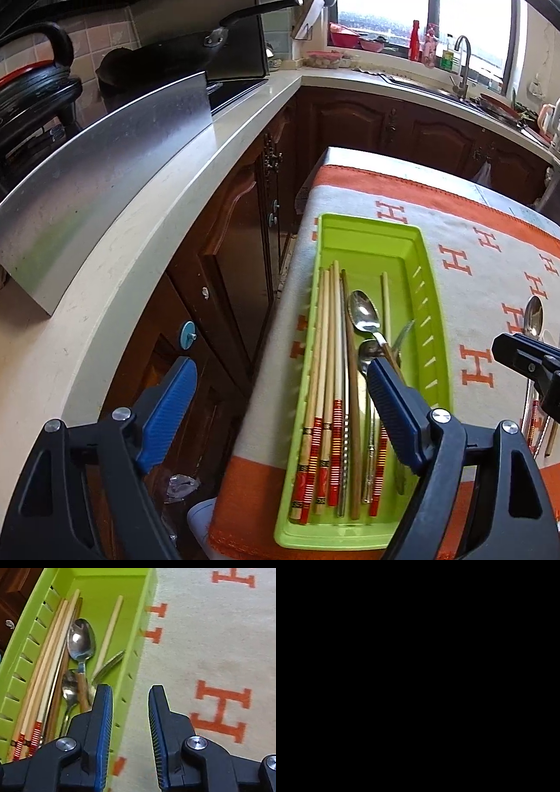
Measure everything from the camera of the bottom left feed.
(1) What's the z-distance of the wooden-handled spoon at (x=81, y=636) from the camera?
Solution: Close to 24 cm.
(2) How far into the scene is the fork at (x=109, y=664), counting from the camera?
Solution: Roughly 23 cm from the viewpoint.
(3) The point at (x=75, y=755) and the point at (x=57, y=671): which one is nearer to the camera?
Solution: The point at (x=75, y=755).
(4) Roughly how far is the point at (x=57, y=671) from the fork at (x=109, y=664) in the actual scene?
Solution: Around 5 cm, point to point.
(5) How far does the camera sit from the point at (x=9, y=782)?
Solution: Approximately 7 cm.
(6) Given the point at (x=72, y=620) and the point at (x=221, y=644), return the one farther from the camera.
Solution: Probably the point at (x=72, y=620).
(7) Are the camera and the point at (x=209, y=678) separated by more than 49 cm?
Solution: No.
